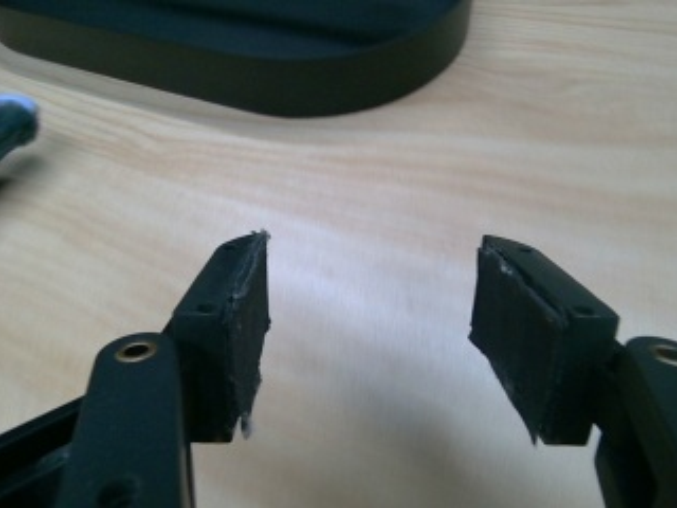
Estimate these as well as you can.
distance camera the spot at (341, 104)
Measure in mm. 197 millimeters.
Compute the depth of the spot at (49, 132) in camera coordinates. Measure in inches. 8.3 inches.
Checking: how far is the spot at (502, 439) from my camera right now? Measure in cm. 12.6 centimeters.
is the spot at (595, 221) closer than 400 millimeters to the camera Yep.
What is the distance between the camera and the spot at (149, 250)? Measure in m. 0.170 meters.
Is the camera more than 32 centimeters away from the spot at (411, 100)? Nope.
